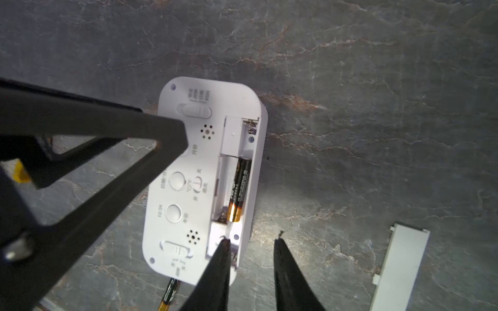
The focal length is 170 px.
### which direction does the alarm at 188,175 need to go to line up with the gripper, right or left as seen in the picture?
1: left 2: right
2

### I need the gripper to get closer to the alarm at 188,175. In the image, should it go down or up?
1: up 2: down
1

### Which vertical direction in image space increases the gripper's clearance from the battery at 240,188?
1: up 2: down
2

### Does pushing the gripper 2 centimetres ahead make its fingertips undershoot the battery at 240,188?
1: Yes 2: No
1

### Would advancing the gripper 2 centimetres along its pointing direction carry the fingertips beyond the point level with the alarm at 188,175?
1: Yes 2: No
2

